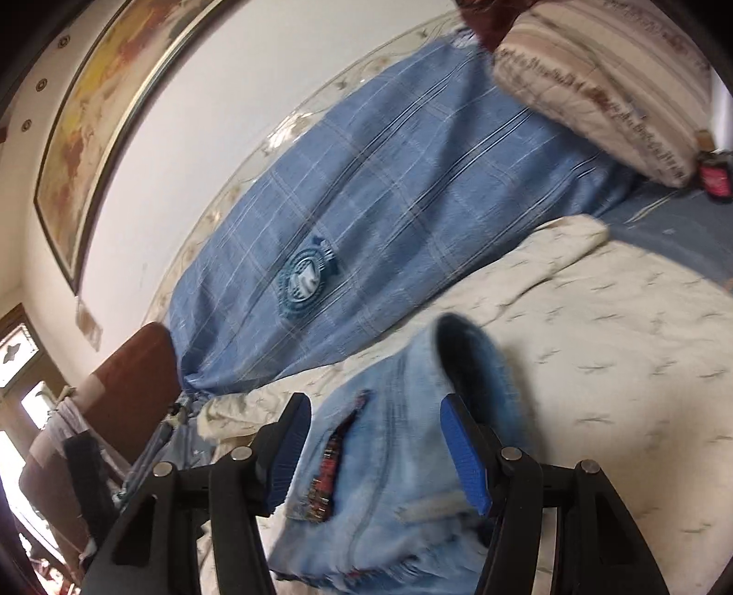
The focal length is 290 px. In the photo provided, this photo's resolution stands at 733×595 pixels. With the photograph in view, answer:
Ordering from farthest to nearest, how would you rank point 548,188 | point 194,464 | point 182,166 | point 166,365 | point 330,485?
point 166,365
point 182,166
point 194,464
point 548,188
point 330,485

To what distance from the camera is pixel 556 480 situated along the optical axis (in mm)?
57

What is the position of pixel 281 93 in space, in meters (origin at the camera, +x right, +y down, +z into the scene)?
(-0.257, -0.627, 0.670)

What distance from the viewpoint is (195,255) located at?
91.0 centimetres

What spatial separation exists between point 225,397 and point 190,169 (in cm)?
77.3

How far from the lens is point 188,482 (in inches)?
2.35

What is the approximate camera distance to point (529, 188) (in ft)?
1.152

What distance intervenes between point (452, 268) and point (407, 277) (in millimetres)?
72

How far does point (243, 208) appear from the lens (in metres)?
0.587

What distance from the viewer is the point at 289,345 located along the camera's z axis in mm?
543

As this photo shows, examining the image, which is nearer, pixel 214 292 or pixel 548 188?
pixel 548 188

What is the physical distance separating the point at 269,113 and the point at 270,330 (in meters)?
0.661

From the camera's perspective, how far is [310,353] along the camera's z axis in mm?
532

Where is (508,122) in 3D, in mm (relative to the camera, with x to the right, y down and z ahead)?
(239, -307, 374)

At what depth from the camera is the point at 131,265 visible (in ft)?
3.139

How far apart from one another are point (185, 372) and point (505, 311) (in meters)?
0.772

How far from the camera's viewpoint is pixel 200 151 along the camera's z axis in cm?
75.3

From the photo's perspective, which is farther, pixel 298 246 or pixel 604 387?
pixel 298 246

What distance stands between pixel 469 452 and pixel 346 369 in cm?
42.0

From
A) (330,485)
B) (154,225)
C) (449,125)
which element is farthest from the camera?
(154,225)

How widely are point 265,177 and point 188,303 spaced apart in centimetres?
39.1

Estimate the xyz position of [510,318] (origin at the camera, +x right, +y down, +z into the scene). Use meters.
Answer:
(0.155, 0.020, 0.278)
